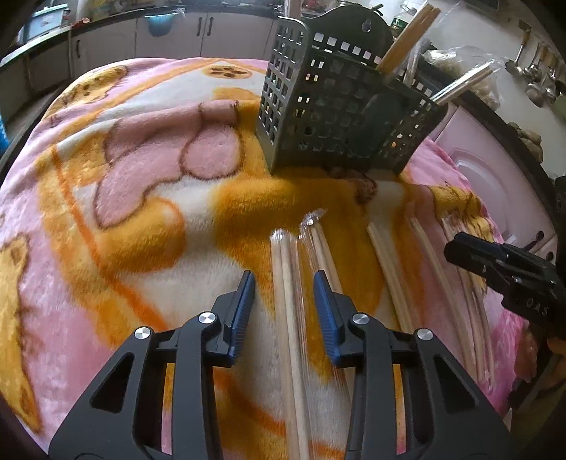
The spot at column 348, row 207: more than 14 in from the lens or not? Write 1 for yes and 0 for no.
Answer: 0
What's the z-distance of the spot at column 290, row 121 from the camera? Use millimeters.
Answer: 143 mm
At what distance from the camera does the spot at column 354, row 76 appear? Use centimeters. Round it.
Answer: 12 cm
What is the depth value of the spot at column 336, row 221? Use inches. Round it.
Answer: 6 in
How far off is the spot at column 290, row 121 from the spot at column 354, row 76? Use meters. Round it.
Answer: 0.06 m
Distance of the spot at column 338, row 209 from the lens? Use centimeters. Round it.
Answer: 16 cm
